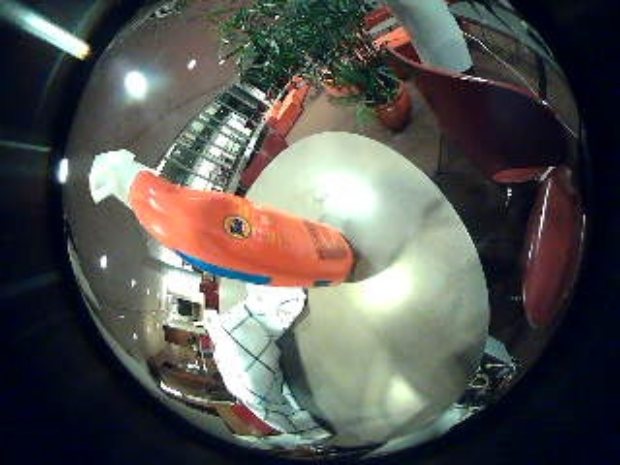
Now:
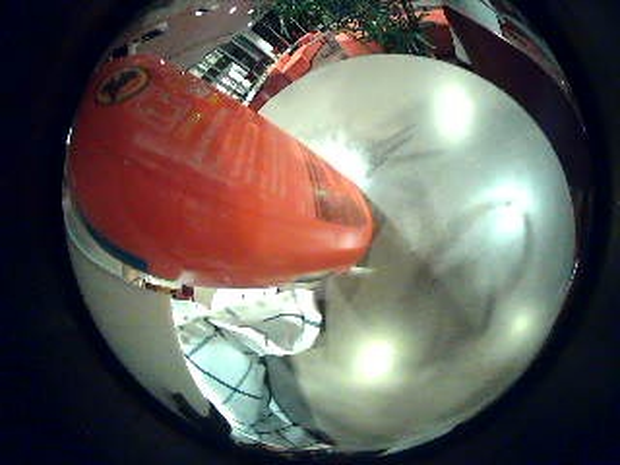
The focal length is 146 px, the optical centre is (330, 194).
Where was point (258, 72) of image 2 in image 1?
[256, 120]
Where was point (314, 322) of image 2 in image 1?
[302, 300]
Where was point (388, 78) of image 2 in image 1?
[333, 157]
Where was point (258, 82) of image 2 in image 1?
[257, 129]
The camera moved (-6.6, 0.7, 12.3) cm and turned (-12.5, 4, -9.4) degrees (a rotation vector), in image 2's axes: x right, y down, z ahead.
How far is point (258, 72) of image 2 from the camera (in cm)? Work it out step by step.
In image 1: (256, 120)
Lens distortion: too large to triangulate
Estimated depth ≈ 372.9 cm
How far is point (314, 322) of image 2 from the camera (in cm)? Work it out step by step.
In image 1: (302, 300)
Lens distortion: too large to triangulate
Estimated depth ≈ 8.8 cm
